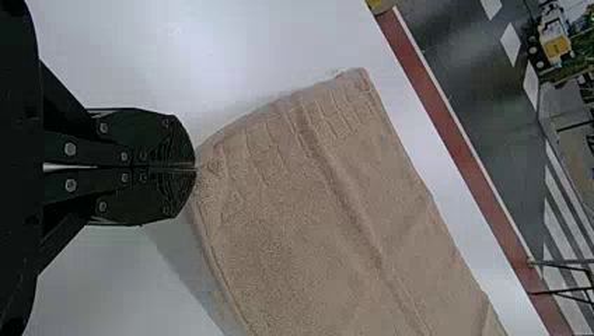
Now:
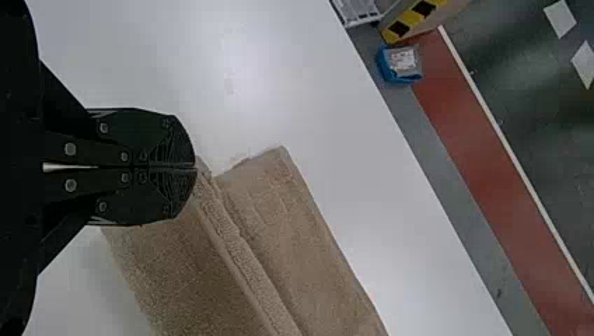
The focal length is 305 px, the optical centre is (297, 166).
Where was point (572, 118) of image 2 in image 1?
[503, 92]
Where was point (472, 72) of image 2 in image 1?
[424, 50]
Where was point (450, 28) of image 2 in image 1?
[402, 9]
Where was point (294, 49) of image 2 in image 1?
[333, 24]
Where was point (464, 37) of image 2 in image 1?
[414, 16]
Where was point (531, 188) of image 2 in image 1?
[476, 155]
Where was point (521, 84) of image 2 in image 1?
[463, 62]
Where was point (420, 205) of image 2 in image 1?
[440, 163]
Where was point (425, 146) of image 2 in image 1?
hidden
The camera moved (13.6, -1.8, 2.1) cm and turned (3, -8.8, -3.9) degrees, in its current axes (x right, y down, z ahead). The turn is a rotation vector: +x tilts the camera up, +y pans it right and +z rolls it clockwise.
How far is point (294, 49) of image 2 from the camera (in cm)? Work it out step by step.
Match in image 1: (333, 24)
Lens distortion: small
Without the rotation = (333, 24) rotated by (-3, 8.8, 3.9) degrees = (390, 43)
Shift in x = 390 − 294 = 96 px
Pixels from centre = 390 − 297 = 93 px
Depth = (focal length × move right − pixels from centre × move ahead) ÷ shift = (305 × 13.6 − 93 × 2.1) ÷ 96 = (4148 − 195.3) ÷ 96 = 3952.7 ÷ 96 = 41.2 cm
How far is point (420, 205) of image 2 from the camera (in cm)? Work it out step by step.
Match in image 1: (440, 163)
Lens distortion: small
Without the rotation = (440, 163) rotated by (-3, 8.8, 3.9) degrees = (502, 192)
Shift in x = 502 − 420 = 82 px
Pixels from centre = 502 − 297 = 205 px
Depth = (focal length × move right − pixels from centre × move ahead) ÷ shift = (305 × 13.6 − 205 × 2.1) ÷ 82 = (4148 − 430.5) ÷ 82 = 3717.5 ÷ 82 = 45.3 cm
